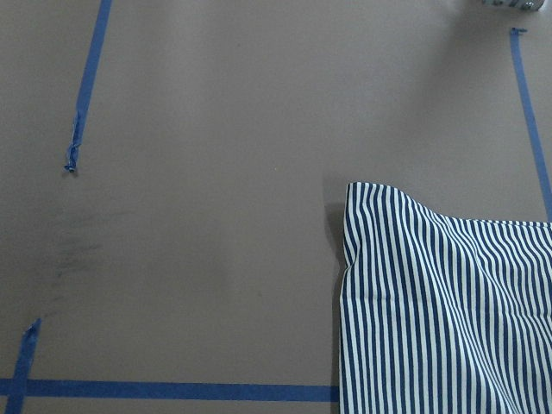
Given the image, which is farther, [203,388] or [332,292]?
[332,292]

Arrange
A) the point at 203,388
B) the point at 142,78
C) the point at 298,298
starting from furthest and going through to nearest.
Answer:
the point at 142,78 → the point at 298,298 → the point at 203,388

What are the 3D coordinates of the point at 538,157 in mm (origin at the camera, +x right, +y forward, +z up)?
(238, 363, 47)

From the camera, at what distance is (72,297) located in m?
0.274

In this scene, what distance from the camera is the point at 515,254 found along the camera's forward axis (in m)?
0.323

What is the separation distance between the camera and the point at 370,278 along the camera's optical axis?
11.78 inches

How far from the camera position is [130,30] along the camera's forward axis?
35.4cm

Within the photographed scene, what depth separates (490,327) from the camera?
11.84 inches

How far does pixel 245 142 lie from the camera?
1.087ft

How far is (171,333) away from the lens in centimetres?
27.4

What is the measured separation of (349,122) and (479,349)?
20.7 centimetres

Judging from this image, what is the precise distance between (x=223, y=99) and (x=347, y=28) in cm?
14.6

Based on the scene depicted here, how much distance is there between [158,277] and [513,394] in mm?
268

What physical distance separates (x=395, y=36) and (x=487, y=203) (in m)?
0.182

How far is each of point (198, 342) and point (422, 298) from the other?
16.3 centimetres

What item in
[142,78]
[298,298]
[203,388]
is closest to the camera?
[203,388]

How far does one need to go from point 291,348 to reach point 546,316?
0.203 m

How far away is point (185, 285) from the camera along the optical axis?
286 millimetres

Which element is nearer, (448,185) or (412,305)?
(412,305)

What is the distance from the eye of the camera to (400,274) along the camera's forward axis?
30.0 centimetres

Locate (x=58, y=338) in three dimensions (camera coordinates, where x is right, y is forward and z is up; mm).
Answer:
(-144, 264, -85)

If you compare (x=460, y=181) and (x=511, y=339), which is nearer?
(x=511, y=339)

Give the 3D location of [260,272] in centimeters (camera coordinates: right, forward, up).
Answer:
(-1.1, 29.7, -4.6)
